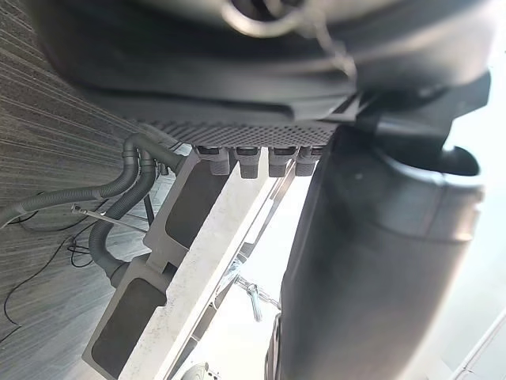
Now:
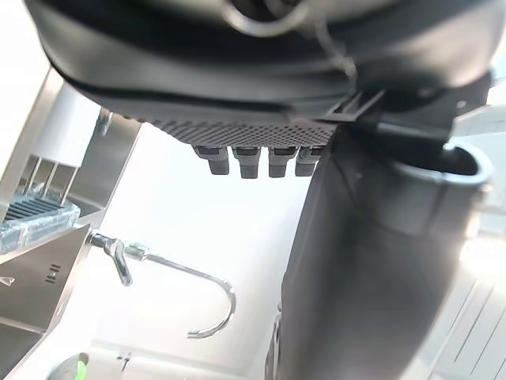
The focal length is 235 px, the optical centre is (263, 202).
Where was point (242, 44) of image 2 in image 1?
on the gripper
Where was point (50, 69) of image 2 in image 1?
[245, 198]
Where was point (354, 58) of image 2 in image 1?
on the gripper
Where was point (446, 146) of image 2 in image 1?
on the gripper
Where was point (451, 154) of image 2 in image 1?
on the gripper
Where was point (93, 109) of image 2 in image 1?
[252, 205]
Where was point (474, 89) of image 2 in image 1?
on the gripper
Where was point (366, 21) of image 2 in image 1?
on the gripper
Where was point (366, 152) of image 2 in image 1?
on the gripper
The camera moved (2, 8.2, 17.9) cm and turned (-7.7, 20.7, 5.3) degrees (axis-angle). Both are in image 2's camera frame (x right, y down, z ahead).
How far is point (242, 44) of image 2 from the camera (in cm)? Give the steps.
In image 1: it moves with the camera, so can't triangulate
Depth ≈ 3.9 cm
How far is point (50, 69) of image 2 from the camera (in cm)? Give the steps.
In image 1: (245, 198)
Lens distortion: small
Without the rotation = (245, 198) rotated by (7.7, -20.7, -5.3) degrees = (150, 170)
Parallax in y = 170 − 69 = 101 px
Pixels from centre = 170 − 202 = -32 px
Depth = (focal length × move down − pixels from centre × move ahead) / parallax = (235 × 8.2 − (-32) × 17.9) / 101 = (1927 − (-572.8)) / 101 = 2499.8 / 101 = 24.8 cm
